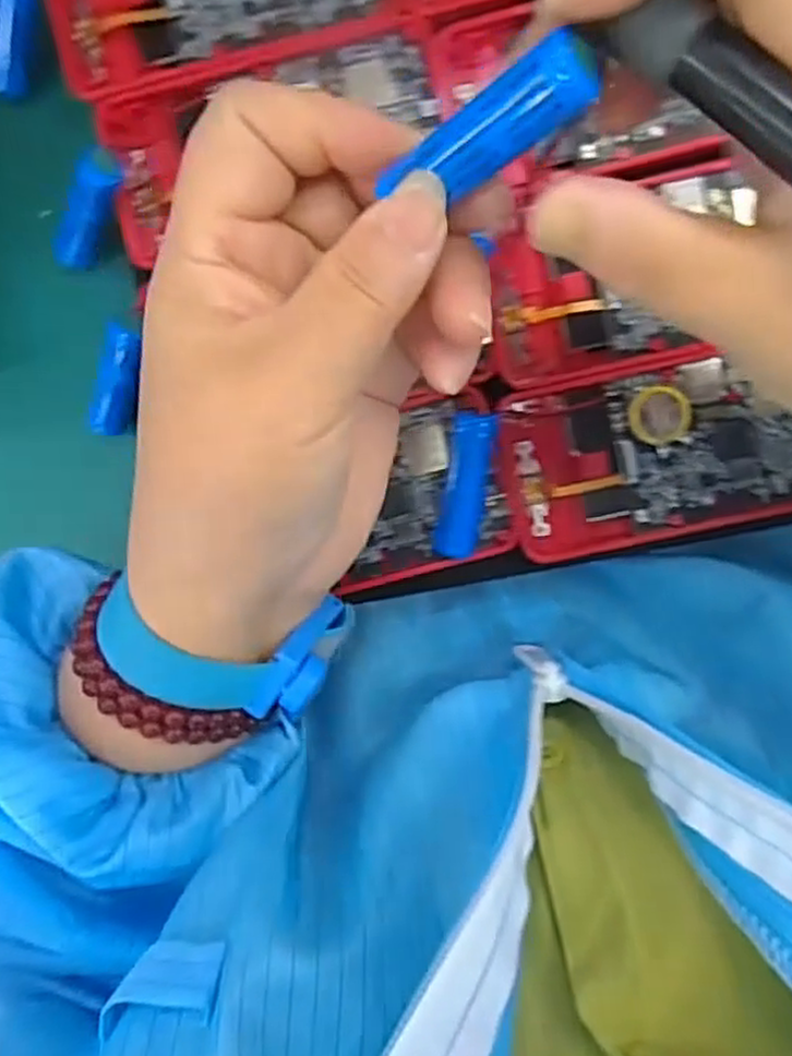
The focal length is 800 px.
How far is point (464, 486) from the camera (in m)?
0.28
